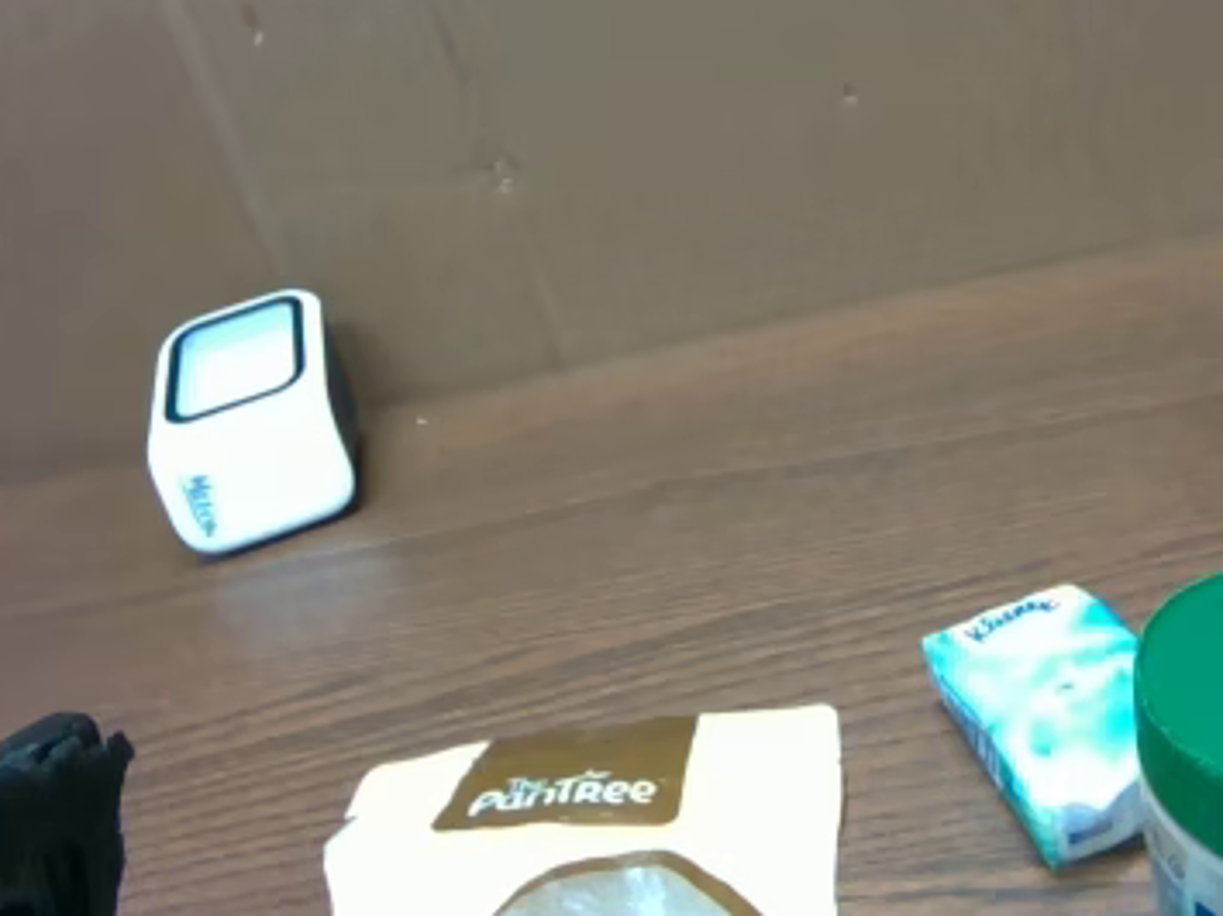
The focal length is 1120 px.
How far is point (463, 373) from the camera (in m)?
0.667
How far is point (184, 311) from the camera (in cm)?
66.3
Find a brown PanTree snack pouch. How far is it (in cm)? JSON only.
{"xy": [594, 859], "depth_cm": 28.7}
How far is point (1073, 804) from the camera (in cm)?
27.3
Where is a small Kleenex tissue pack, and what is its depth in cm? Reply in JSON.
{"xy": [1031, 666], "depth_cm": 31.1}
